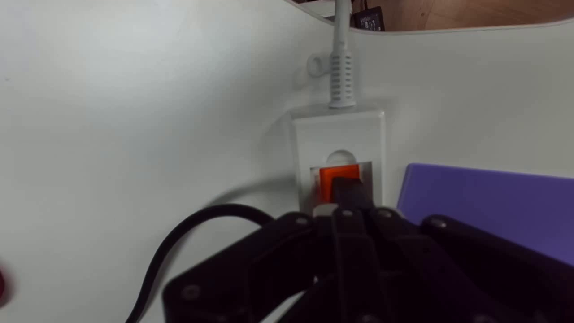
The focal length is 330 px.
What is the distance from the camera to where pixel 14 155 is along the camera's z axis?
208mm

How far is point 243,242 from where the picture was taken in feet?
0.350

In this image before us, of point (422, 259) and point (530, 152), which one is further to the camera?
point (530, 152)

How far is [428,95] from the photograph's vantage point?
0.686ft

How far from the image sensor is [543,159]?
0.227 meters

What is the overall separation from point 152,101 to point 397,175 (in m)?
0.167

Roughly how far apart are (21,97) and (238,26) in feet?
0.448

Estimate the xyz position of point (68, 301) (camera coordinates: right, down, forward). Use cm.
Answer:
(-16.4, 10.4, 24.6)

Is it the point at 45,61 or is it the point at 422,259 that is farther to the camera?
the point at 45,61

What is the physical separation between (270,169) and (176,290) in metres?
0.139

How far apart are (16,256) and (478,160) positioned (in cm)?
32.8

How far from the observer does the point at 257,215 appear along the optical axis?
180 millimetres

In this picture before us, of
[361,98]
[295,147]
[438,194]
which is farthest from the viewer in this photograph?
[438,194]

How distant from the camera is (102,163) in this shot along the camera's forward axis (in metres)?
0.213

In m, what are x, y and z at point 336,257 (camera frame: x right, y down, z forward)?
(0.014, 0.027, 0.094)

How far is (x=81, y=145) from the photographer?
0.209 meters

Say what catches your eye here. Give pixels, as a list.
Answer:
- switch (328, 177)

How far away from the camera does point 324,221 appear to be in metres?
0.131
